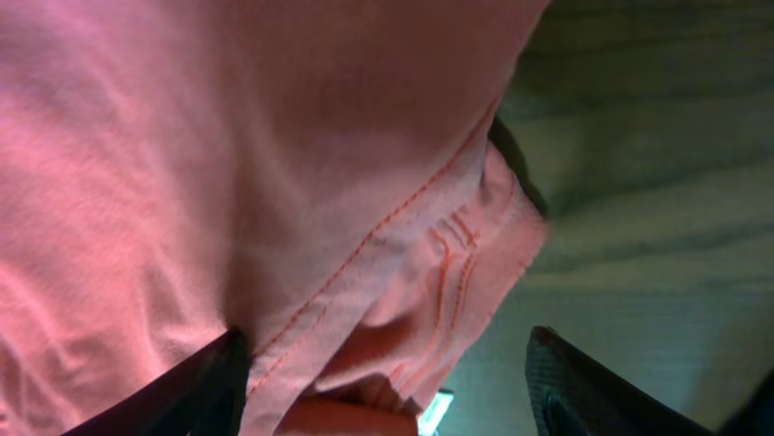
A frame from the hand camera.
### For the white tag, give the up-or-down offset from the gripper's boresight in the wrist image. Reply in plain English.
I'd say 69 millimeters down.

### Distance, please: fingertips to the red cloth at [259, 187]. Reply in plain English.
About 53 millimeters.

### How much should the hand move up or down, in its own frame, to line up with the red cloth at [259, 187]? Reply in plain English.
Shift 36 millimeters up.

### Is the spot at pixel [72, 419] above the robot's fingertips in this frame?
No.

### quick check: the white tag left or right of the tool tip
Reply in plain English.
Going by the photo, right.

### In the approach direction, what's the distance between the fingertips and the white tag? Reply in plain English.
Close to 44 millimeters.

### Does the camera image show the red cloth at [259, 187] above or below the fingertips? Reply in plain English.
In the camera image, the red cloth at [259, 187] is above the fingertips.

